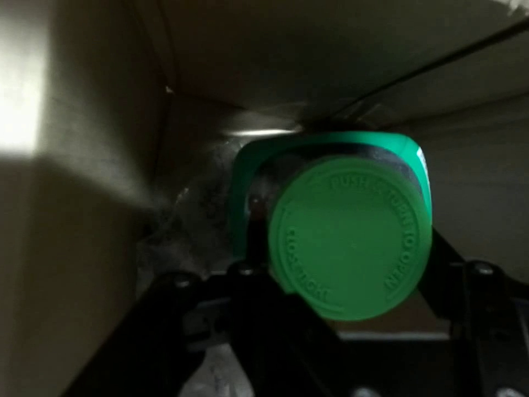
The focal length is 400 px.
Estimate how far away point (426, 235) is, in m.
0.140
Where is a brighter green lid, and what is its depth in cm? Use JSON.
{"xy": [351, 219], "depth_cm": 13.8}
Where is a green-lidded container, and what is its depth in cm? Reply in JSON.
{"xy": [339, 182], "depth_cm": 13.6}
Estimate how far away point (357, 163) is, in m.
0.135
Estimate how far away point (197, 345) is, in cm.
11.7
